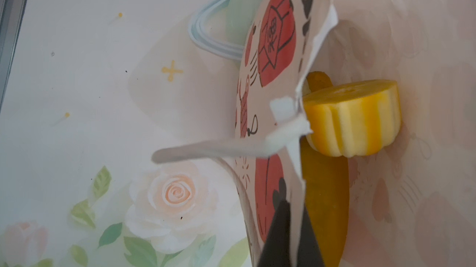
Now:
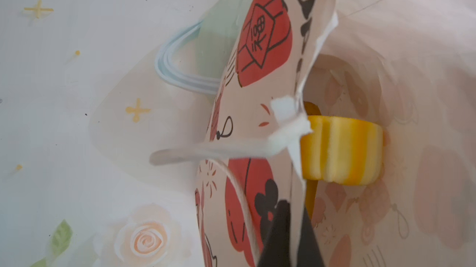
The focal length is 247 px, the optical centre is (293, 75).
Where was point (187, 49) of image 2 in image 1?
[218, 17]
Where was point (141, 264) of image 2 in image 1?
[171, 213]
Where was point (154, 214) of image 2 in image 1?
[184, 167]
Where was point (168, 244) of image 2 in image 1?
[196, 196]
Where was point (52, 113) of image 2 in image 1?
[97, 68]
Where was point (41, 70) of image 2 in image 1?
[88, 29]
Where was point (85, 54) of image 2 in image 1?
[126, 17]
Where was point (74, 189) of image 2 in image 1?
[114, 138]
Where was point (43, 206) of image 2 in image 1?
[86, 152]
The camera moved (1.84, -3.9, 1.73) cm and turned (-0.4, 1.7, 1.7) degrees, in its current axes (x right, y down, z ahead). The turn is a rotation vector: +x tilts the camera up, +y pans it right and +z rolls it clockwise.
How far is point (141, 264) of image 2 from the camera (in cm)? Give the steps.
Same point in image 1: (171, 213)
Lens distortion: small, but non-square pixels can throw off triangulation
Depth ≈ 26.4 cm
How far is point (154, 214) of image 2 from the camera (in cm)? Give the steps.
Same point in image 1: (184, 167)
Lens distortion: small, but non-square pixels can throw off triangulation
Depth ≈ 27.1 cm
